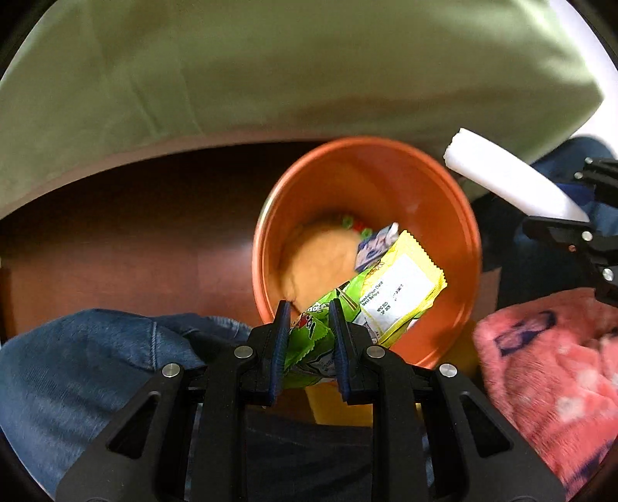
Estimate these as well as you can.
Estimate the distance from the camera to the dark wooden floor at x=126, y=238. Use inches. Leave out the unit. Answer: 16.4
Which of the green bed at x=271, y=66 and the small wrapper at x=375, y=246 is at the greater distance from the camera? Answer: small wrapper
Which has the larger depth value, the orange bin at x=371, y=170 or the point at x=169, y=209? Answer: point at x=169, y=209
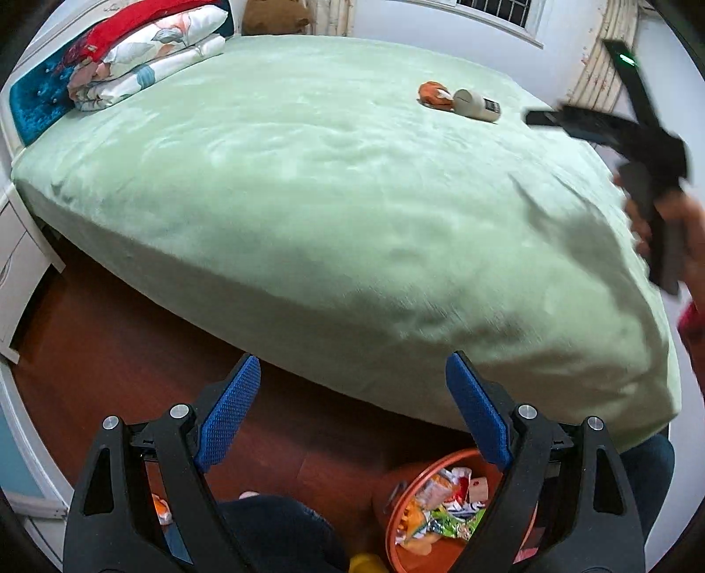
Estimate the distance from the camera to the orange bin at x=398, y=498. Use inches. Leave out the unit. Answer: 10.5
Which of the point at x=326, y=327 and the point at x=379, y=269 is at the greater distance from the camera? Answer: point at x=326, y=327
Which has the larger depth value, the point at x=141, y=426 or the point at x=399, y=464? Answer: point at x=399, y=464
